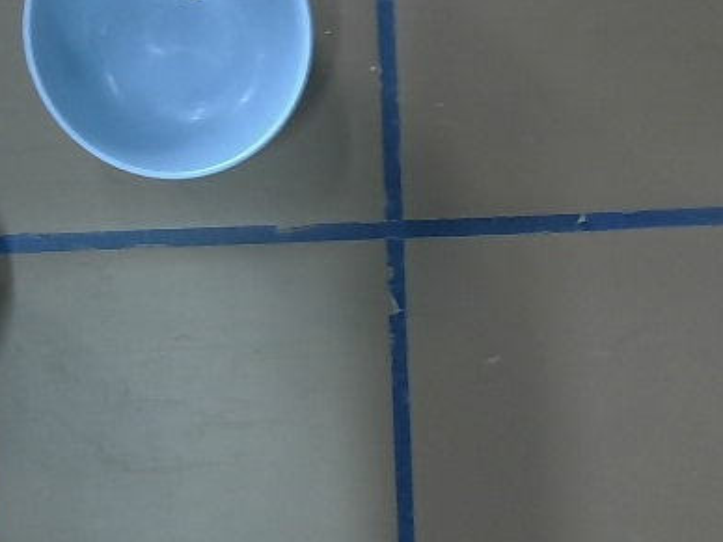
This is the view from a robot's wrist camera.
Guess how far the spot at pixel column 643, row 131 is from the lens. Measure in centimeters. ~47.2 centimeters
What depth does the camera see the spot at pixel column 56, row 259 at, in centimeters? ~46.3 centimeters
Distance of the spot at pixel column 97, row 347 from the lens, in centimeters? ~47.0 centimeters
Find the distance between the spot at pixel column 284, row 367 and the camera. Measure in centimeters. ~47.6 centimeters
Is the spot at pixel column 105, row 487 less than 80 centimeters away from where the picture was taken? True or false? True
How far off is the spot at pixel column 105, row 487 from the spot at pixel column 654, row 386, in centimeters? ~31.2 centimeters
